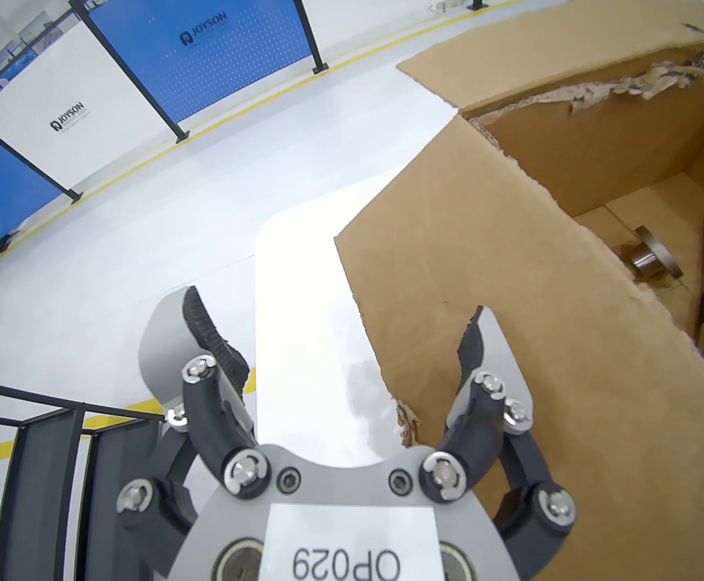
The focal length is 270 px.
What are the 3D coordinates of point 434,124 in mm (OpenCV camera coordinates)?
(458, -921, 1483)

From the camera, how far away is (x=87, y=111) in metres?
2.000

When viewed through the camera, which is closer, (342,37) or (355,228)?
(355,228)

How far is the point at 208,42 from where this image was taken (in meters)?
1.926

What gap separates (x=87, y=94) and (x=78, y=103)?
125 millimetres

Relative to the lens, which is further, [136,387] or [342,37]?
[342,37]

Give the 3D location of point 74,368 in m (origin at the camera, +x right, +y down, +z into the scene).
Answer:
(-1.531, 0.429, 1.302)

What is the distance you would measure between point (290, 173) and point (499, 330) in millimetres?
1736

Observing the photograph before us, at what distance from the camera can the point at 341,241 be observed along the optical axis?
0.720 feet

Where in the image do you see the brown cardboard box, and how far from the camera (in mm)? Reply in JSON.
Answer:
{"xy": [496, 309], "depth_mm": 123}

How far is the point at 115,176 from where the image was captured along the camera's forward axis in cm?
239.5

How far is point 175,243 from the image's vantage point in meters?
1.584

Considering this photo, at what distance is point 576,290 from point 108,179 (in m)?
3.572

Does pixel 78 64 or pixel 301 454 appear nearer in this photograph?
pixel 301 454

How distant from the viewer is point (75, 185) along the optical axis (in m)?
2.391

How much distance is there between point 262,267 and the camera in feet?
1.192

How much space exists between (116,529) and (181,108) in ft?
9.678

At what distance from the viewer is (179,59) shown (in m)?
1.961
